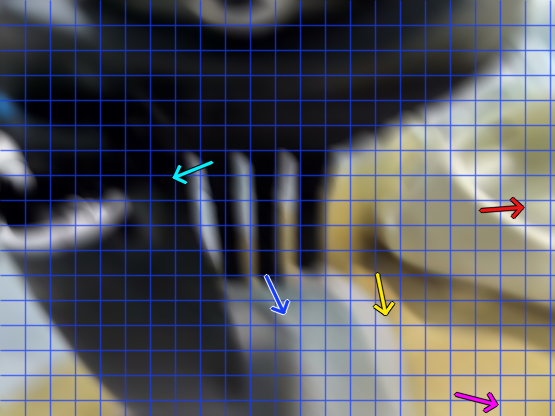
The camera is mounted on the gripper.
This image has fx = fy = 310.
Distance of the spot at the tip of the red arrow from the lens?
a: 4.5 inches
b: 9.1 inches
a
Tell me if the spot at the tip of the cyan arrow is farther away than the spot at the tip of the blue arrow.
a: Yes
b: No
b
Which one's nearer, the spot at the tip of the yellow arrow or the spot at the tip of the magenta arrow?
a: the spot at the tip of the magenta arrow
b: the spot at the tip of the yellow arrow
a
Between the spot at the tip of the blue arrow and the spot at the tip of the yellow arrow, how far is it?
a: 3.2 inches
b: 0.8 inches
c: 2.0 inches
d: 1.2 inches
a
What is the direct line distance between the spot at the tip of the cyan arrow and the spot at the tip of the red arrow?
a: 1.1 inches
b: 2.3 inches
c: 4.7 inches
c
